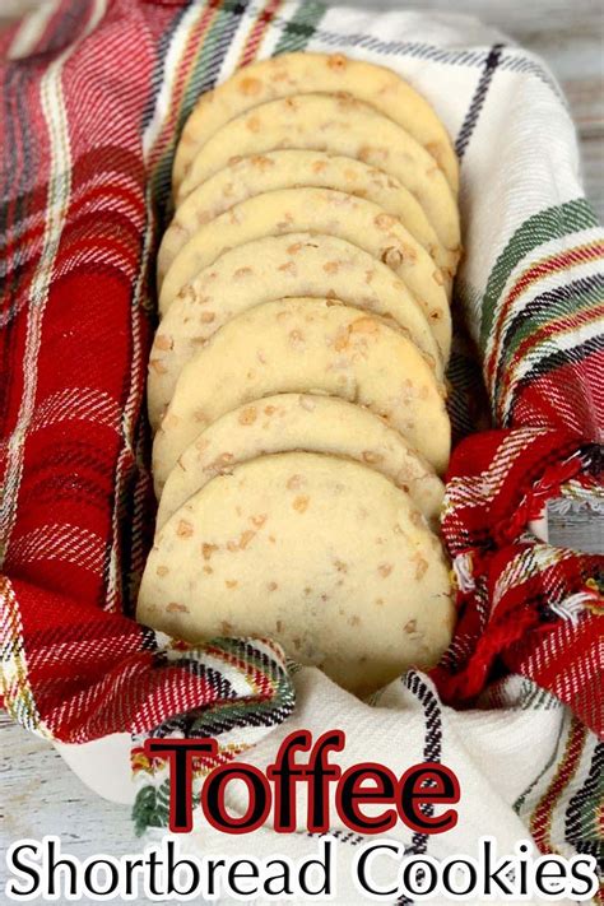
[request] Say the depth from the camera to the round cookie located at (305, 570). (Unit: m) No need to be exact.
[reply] 0.43 metres
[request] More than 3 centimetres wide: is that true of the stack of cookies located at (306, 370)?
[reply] Yes
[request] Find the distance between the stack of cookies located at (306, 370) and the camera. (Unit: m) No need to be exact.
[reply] 0.44 metres
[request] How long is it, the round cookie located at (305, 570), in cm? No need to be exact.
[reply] 7 centimetres
